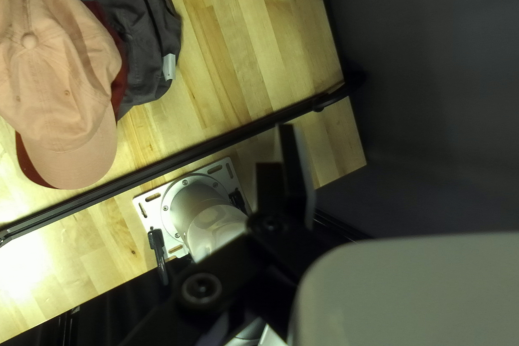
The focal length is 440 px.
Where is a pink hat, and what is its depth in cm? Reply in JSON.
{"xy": [47, 51], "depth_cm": 52.2}
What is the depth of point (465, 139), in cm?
62.5
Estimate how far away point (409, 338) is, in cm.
6.2
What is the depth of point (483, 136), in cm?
59.4
